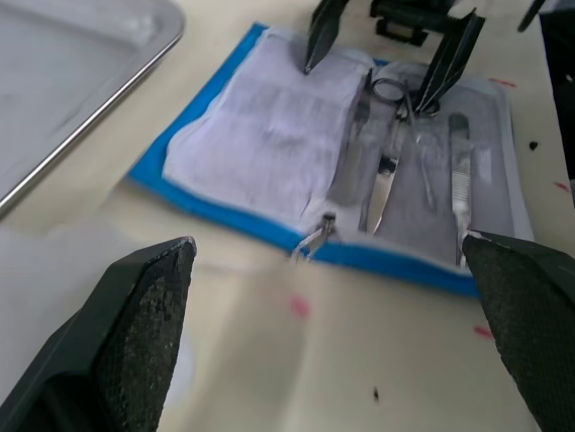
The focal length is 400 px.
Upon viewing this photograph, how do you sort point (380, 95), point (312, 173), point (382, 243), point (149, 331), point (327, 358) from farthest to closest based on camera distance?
point (380, 95)
point (312, 173)
point (382, 243)
point (327, 358)
point (149, 331)

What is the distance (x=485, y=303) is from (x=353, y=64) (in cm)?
21.5

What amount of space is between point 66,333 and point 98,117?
174mm

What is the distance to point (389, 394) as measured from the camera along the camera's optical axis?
0.483 feet

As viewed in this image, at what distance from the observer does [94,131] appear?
0.209 metres

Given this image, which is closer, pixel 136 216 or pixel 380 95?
pixel 136 216

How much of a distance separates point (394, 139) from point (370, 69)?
6.9 cm

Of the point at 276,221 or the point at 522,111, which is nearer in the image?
the point at 276,221

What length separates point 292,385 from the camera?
0.148 meters

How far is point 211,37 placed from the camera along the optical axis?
27.6cm

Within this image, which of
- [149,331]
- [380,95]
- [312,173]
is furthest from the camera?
[380,95]

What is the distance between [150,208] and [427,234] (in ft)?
0.422

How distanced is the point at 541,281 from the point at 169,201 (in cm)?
15.5

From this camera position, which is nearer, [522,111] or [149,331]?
[149,331]

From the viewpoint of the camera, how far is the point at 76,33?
27.1 centimetres

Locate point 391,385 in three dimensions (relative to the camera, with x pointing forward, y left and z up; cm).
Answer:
(14.9, -3.9, -6.3)

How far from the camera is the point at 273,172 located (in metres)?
0.202

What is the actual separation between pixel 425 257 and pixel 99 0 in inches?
10.78

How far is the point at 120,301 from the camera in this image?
0.215 feet

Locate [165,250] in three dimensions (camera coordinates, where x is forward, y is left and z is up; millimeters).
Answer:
(86, 26, -7)

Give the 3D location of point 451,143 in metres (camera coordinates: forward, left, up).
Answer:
(0.225, -0.093, 0.041)

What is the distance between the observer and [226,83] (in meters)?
0.243

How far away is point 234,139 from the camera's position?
21.4cm
